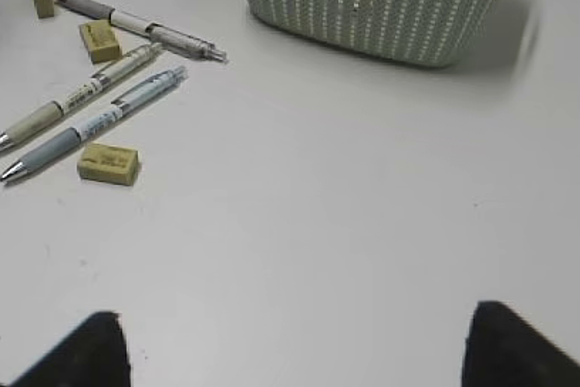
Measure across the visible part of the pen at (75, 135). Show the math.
Actual size ≈ 14.4 cm
Endpoints: (1, 182), (183, 68)
Apparent size = √((183 − 1)² + (182 − 68)²) = 215 px
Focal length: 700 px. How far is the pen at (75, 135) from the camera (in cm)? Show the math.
Distance = focal length × actual size / apparent size = 700 × 14.4 / 215 = 46.9 cm
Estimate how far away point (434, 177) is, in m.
0.449
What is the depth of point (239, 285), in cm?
39.0
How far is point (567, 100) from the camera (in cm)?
50.2
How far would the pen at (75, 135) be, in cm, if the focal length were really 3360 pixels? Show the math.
Distance = focal length × actual size / apparent size = 3360 × 14.4 / 215 = 225.0 cm
